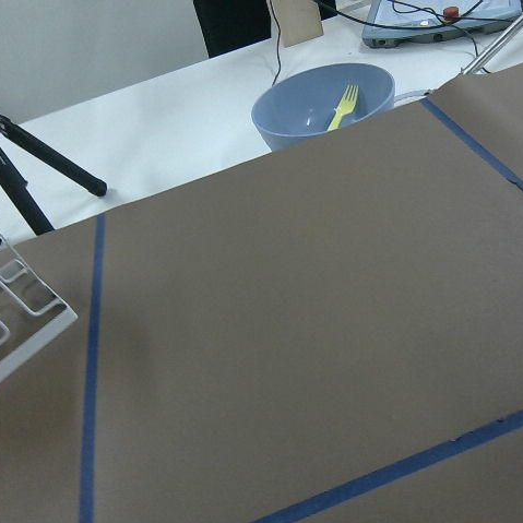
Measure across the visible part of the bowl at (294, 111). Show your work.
Actual span ≈ 19.7 cm
Opposite edges: (253, 124), (390, 75)
Apparent span = √((390 - 253)² + (124 - 75)²) = 145 px
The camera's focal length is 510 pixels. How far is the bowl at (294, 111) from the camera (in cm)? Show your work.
Distance from the camera = focal length · actual span / apparent span = 510 · 19.7 / 145 = 69.3 cm
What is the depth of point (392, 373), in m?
0.346
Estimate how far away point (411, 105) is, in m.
0.595
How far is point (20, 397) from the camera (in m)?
0.403
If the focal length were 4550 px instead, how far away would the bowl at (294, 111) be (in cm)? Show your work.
Distance from the camera = focal length · actual span / apparent span = 4550 · 19.7 / 145 = 618.2 cm
